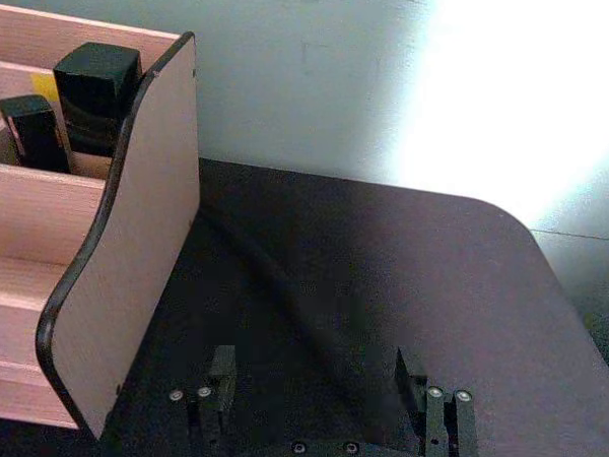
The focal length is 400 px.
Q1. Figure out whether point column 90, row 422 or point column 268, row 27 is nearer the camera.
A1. point column 90, row 422

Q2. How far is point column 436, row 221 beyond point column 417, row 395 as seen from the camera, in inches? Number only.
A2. 8.8

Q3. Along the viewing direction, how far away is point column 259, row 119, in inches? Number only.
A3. 14.8

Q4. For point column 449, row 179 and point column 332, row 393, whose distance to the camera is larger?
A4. point column 449, row 179

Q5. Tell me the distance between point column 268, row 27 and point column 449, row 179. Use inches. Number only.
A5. 9.1

